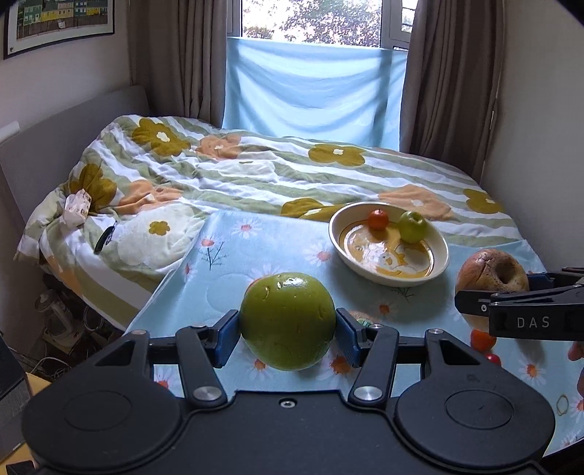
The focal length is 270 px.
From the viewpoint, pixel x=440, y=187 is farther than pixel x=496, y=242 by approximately thirty-two centimetres.
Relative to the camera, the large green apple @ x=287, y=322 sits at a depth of twelve centimetres.
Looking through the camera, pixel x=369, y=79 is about one hundred thirty centimetres away.
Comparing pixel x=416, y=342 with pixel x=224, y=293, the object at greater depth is pixel x=224, y=293.
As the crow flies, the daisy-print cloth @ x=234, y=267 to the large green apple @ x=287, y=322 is twenty-eight centimetres.
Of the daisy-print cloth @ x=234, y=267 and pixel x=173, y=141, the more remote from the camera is pixel x=173, y=141.
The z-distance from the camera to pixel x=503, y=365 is twenty-five centimetres.
